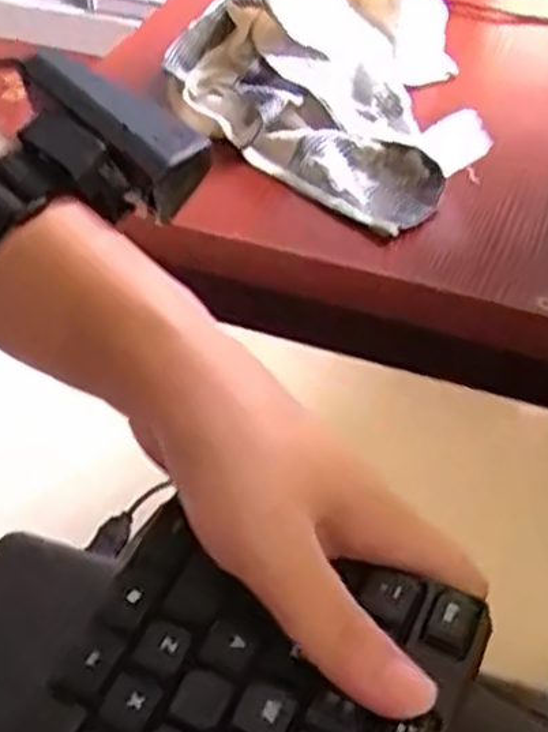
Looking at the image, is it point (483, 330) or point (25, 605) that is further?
point (483, 330)

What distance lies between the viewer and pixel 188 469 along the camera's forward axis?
26.8 cm

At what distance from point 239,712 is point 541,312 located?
0.931ft

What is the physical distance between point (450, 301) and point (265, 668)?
0.256 m

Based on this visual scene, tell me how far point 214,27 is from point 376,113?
12.7cm

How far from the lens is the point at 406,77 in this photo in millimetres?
599

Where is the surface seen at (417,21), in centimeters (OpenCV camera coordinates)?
(9.6, -23.0, 58.7)

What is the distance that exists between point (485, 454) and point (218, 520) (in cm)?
24.6

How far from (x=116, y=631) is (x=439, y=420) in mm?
244

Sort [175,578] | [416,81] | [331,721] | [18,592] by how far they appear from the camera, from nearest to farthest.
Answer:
[331,721] < [175,578] < [18,592] < [416,81]

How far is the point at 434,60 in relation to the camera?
59.2cm

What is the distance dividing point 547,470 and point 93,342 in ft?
0.887

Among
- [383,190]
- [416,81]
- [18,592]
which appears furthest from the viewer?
[416,81]

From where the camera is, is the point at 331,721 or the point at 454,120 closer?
the point at 331,721

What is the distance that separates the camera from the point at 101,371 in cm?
29.1

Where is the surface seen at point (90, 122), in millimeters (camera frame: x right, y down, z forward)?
(-63, -84, 301)

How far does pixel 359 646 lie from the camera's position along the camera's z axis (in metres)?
0.241

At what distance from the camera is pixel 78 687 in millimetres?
267

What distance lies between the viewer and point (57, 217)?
287 millimetres

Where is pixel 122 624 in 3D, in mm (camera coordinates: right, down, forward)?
(-49, 83, 279)

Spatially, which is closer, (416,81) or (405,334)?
(405,334)

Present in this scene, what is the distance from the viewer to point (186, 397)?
266mm

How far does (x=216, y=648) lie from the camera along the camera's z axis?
0.268 meters
